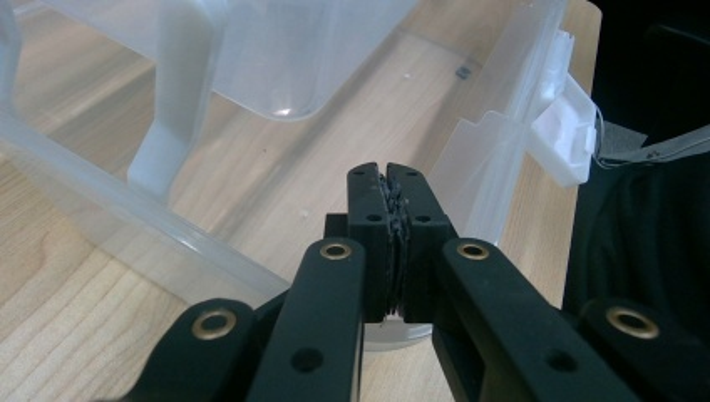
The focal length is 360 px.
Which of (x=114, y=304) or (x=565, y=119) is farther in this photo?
(x=565, y=119)

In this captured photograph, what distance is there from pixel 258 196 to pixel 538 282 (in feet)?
0.571

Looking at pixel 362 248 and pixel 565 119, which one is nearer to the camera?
pixel 362 248

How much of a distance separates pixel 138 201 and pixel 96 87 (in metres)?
0.211

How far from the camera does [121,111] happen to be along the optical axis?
23.1cm

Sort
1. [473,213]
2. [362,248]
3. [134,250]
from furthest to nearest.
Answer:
[134,250] → [473,213] → [362,248]

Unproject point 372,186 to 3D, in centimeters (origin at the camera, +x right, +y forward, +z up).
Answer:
(0.5, 10.4, 0.4)

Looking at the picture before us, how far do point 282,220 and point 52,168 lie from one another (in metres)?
0.124

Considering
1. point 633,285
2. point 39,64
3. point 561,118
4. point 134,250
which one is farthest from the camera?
point 39,64

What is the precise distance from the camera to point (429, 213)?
0.089 meters

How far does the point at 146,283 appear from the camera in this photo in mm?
176

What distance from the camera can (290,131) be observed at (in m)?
0.248

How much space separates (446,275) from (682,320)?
7.79 inches

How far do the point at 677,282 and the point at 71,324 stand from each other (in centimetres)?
31.0

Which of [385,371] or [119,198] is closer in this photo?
[119,198]

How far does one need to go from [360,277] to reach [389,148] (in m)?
0.195

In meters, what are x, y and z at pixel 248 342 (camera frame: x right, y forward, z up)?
(-0.017, 0.058, -0.023)

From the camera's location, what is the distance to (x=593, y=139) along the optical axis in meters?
0.190

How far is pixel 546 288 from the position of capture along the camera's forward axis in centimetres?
21.5

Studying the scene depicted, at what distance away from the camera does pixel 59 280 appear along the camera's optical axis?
0.555ft

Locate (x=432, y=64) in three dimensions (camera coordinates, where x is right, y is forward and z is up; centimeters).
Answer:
(7.0, 32.5, 12.3)

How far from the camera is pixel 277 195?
21.7cm

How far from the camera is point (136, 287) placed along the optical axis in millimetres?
174
